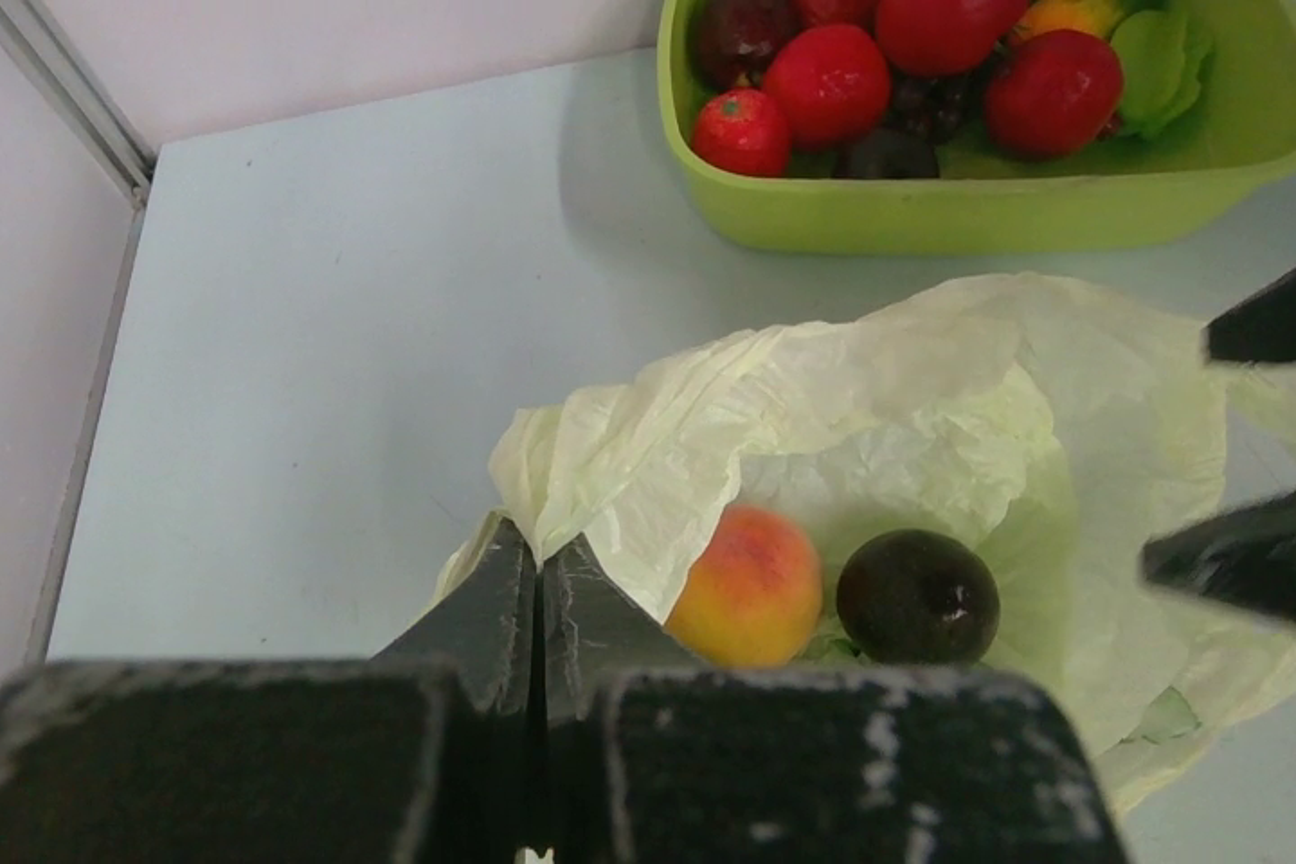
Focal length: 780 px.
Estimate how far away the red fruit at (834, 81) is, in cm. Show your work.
Real size ≈ 6.7 cm
Endpoints: (782, 111), (880, 57)
Size in the image = √((880 - 782)² + (111 - 57)²) = 112 px
Depth = focal length · real size / size in the image = 780 · 6.7 / 112 = 46.7 cm
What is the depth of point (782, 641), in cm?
32.8
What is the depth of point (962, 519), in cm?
36.0
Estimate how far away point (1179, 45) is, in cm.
47.1
